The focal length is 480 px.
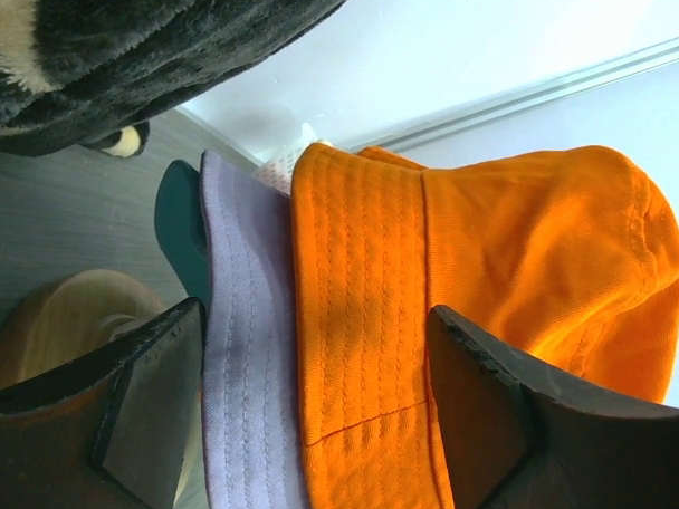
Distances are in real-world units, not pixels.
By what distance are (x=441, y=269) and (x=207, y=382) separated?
8.6 centimetres

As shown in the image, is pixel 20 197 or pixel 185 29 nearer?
pixel 185 29

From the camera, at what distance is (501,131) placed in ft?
2.80

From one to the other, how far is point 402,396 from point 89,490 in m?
0.11

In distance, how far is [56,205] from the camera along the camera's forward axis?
11.61 inches

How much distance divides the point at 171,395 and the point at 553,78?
0.87 m

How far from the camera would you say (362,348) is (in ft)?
0.53

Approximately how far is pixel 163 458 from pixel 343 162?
11.9cm

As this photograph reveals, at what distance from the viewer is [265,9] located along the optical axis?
0.17 meters

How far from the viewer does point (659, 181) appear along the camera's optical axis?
80.1 centimetres

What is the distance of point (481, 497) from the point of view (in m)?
0.10

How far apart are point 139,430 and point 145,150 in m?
0.38

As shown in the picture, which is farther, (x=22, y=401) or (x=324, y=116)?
(x=324, y=116)

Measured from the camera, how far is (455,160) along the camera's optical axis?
86.5 cm

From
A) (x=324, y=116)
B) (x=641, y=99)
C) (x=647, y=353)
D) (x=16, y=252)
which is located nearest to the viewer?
(x=647, y=353)

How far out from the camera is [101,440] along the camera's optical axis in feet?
0.25

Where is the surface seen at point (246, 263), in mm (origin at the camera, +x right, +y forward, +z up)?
(-30, 154, -3)

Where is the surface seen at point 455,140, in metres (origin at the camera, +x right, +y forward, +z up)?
(0.205, 0.867, 0.204)

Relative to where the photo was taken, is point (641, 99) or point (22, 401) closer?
point (22, 401)

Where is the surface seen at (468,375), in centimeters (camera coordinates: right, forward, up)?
(2.7, 10.3, -2.6)

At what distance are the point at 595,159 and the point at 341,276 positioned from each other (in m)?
0.11

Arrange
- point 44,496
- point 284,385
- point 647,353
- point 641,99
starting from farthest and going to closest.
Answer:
point 641,99 > point 647,353 > point 284,385 > point 44,496

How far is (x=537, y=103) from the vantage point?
32.89 inches
